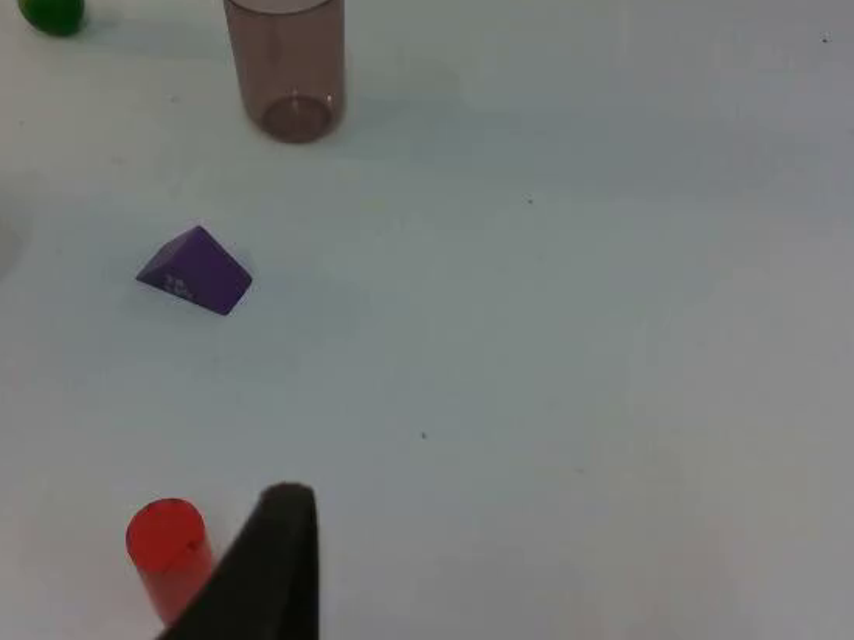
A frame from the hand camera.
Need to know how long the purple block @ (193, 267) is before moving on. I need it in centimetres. 4.9 centimeters
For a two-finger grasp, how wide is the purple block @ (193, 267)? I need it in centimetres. 3.4 centimeters
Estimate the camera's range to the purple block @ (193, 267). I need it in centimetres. 48.1 centimeters
